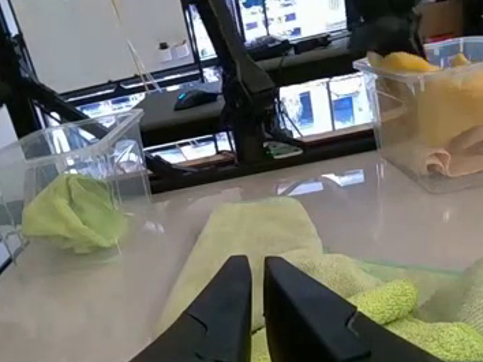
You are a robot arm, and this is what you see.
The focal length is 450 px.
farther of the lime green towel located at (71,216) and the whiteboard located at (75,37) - The whiteboard
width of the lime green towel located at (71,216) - 11 cm
